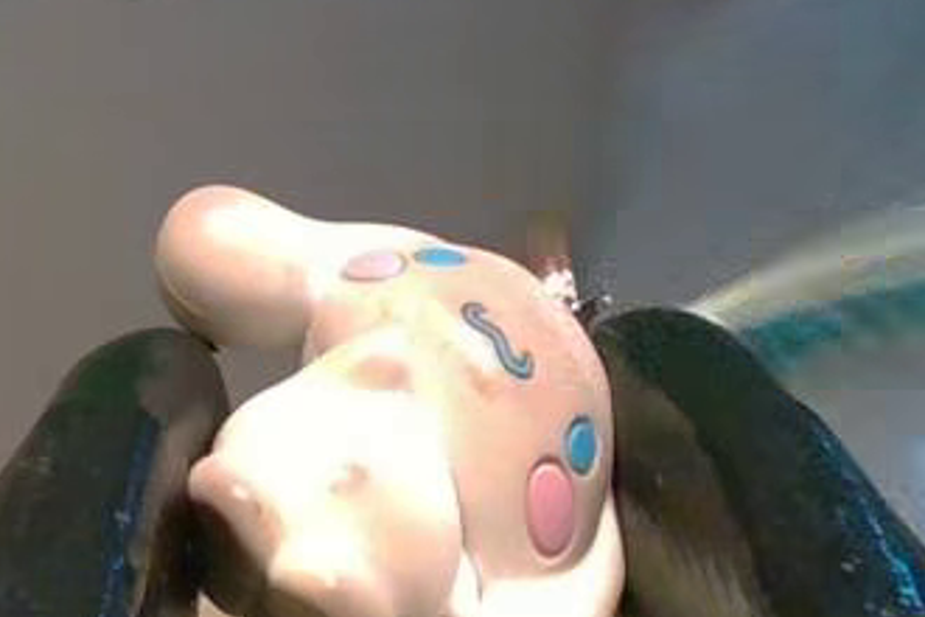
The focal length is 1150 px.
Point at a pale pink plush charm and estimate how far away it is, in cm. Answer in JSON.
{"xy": [410, 480], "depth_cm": 7.9}
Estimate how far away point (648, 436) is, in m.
0.084
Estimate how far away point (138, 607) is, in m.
0.065
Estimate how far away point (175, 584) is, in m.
0.075
